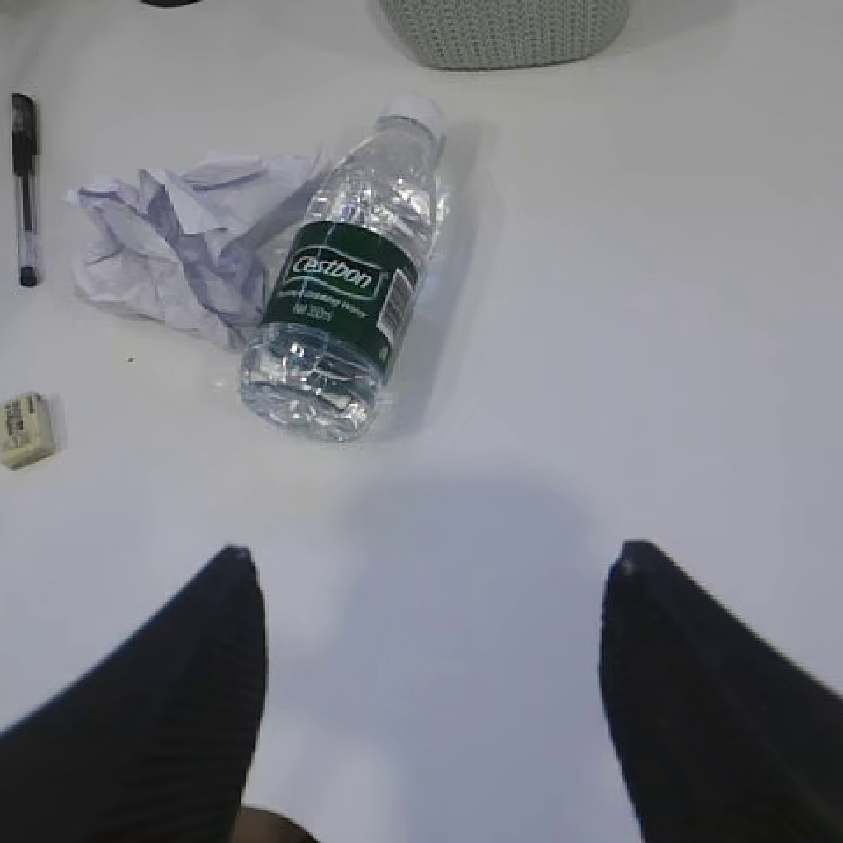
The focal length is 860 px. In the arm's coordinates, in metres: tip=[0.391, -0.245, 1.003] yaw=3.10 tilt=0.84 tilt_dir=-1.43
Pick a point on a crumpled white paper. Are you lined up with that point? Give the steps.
Crumpled white paper: at (178, 237)
Going straight down, the gripper lands at: (536, 682)
Gap right in the picture ≈ -0.135 m
Gap up in the picture ≈ 0.176 m
Picture right, in the arm's axes = (cos(yaw), sin(yaw)) = (cos(3.10), sin(3.10)) = (-0.999, 0.042)
Picture up, in the arm's axes = (-sin(yaw), cos(yaw)) = (-0.042, -0.999)
Move = gap right × picture right + gap up × picture up = -0.135 × (-0.999, 0.042) + 0.176 × (-0.042, -0.999) = (0.127, -0.181) m
New position = tip + move = (0.391, -0.245) + (0.127, -0.181) = (0.518, -0.426) m
Distance to move = √(0.127² + (-0.181)²) = 0.221 m
Lined up (within 0.02 m)? 0.221 ≥ 0.02, so no
